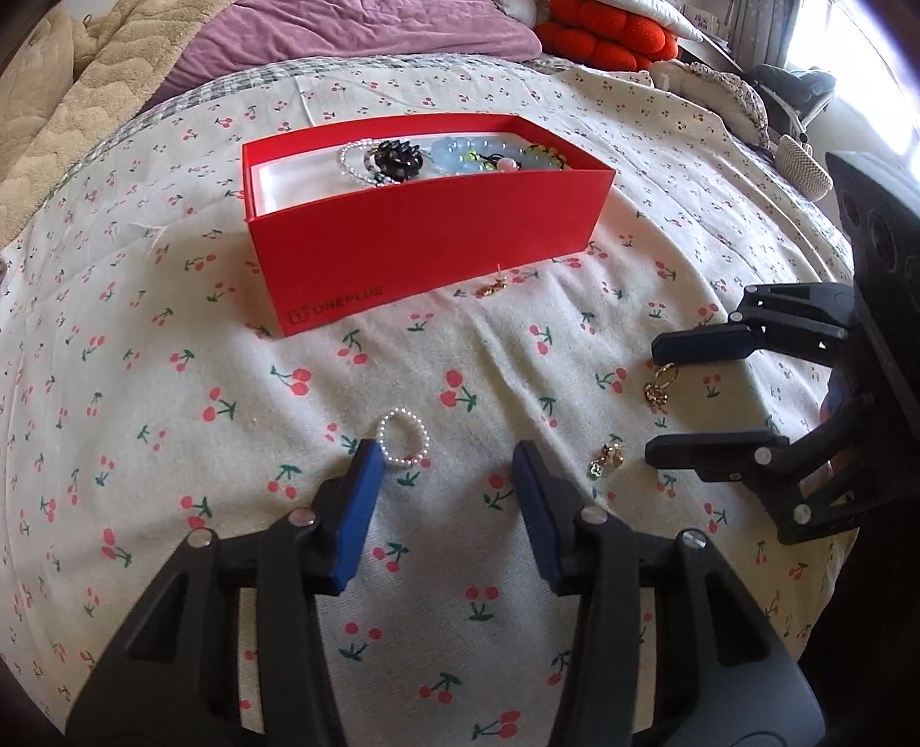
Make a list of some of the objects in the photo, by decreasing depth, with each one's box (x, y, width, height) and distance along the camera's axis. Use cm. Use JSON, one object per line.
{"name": "gold earring", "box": [643, 363, 36, 44], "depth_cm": 14.6}
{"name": "white pearl bracelet", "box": [338, 138, 59, 49], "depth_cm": 13.9}
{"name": "gold earring", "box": [589, 441, 35, 39], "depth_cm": 12.6}
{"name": "red box", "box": [242, 113, 373, 222], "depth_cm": 12.0}

